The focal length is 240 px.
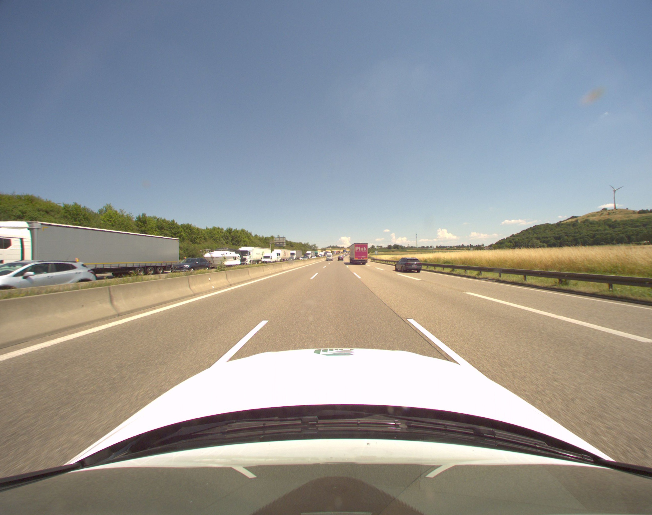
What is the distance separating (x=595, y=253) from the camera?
41.6 feet

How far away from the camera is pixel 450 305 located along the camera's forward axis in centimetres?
763

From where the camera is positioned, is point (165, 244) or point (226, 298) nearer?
point (226, 298)

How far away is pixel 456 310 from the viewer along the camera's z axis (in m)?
6.94

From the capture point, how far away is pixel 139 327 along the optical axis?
5.49m

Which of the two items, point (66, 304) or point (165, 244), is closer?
point (66, 304)

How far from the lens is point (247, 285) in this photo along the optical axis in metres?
13.5

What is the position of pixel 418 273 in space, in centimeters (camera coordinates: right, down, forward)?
(792, 156, 2193)

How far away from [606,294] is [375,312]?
899 centimetres

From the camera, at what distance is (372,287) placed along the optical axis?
39.6ft

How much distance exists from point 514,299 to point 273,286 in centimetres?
1045

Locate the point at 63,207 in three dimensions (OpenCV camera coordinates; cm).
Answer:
(-4306, -767, 3924)

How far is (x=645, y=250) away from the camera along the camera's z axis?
11.4 metres

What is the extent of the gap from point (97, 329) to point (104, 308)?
3.82 ft

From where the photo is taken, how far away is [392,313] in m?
6.63

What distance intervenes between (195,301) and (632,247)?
73.0ft

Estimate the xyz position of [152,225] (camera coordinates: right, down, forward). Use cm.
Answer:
(-4121, -691, 5649)

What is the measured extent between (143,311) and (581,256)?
20.1 m

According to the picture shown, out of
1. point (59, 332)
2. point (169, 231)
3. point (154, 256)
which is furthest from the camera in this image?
point (169, 231)

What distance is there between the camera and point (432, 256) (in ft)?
110

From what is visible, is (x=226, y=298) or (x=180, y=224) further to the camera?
(x=180, y=224)

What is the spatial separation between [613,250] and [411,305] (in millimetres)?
13759

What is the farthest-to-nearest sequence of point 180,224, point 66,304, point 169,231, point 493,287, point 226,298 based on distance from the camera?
point 180,224, point 169,231, point 493,287, point 226,298, point 66,304
